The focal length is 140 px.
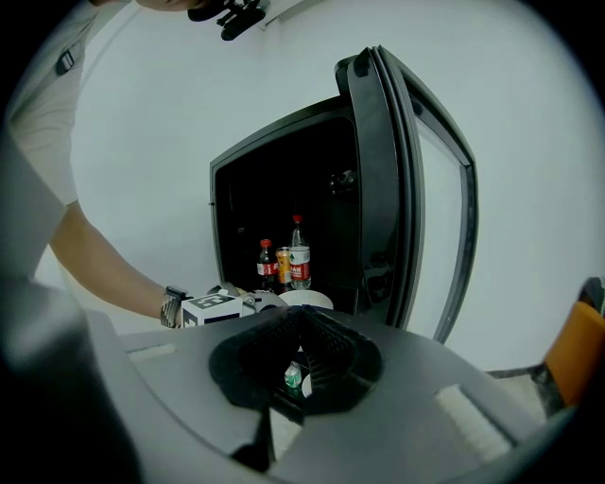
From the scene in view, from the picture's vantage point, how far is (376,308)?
11.7 centimetres

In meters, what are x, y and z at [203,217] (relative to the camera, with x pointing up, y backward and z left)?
(0.089, -0.533, 0.421)

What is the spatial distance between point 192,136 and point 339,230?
709mm

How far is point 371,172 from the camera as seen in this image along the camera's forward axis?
0.101m

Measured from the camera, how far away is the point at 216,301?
16.7cm

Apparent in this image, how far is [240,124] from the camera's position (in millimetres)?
600

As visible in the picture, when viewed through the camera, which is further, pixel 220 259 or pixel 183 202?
pixel 183 202

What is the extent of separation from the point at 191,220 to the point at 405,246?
2.192 ft

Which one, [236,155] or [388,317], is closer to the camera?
[388,317]

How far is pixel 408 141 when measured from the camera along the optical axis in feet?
0.242

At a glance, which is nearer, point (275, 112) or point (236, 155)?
point (236, 155)

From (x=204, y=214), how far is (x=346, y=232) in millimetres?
567

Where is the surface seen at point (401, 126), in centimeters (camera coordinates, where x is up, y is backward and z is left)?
(7.9, -7.2, -6.9)

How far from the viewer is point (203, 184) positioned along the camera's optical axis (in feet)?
1.694

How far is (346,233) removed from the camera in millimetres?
402

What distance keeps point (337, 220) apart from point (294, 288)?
241 mm

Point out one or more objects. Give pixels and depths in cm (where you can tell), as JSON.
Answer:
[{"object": "plate", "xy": [304, 300]}, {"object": "can", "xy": [285, 255], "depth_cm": 42.1}]

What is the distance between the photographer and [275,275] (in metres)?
0.387
